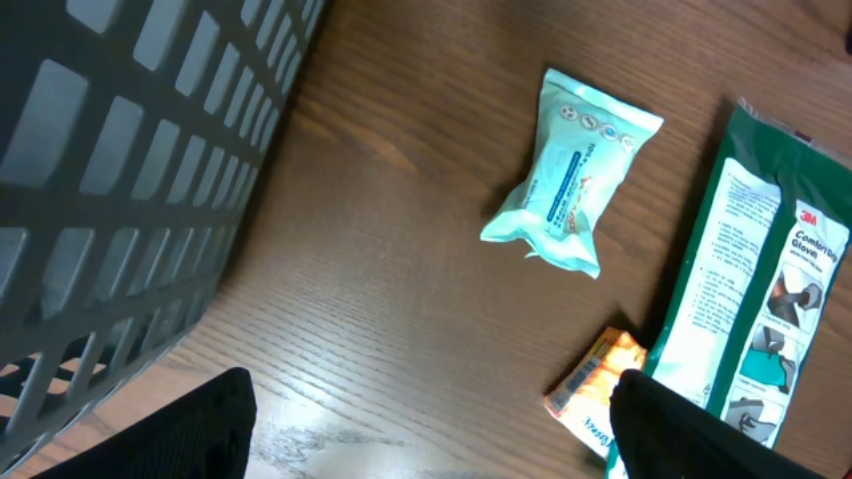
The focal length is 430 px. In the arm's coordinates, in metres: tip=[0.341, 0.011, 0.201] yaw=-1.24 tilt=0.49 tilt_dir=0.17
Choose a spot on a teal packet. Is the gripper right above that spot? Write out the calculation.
Teal packet: at (595, 131)
Spot straight below the gripper: (401, 296)
Offset right in the image ~ 0.125 m
Offset up in the image ~ 0.111 m
Image right, in the arm's axes = (cos(yaw), sin(yaw)) = (cos(-1.24), sin(-1.24)) = (0.325, -0.946)
Image up, in the arm's axes = (-sin(yaw), cos(yaw)) = (0.946, 0.325)
Move = offset right * image right + offset up * image up = 0.125 * (0.325, -0.946) + 0.111 * (0.946, 0.325) = (0.146, -0.082) m
Goal = tip + move = (0.341, 0.011) + (0.146, -0.082) = (0.487, -0.071) m
Distance to move = sqrt(0.146**2 + (-0.082)**2) = 0.167 m
Lined up (within 0.02 m)? 0.167 >= 0.02, so no
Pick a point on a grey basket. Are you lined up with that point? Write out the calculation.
Grey basket: at (147, 88)
Spot straight below the gripper: (401, 296)
Offset right in the image ~ -0.075 m
Offset up in the image ~ 0.074 m
Image right, in the arm's axes = (cos(yaw), sin(yaw)) = (cos(-1.24), sin(-1.24)) = (0.325, -0.946)
Image up, in the arm's axes = (-sin(yaw), cos(yaw)) = (0.946, 0.325)
Move = offset right * image right + offset up * image up = -0.075 * (0.325, -0.946) + 0.074 * (0.946, 0.325) = (0.046, 0.095) m
Goal = tip + move = (0.341, 0.011) + (0.046, 0.095) = (0.387, 0.106) m
Distance to move = sqrt(0.046**2 + 0.095**2) = 0.106 m
Lined up (within 0.02 m)? 0.106 >= 0.02, so no
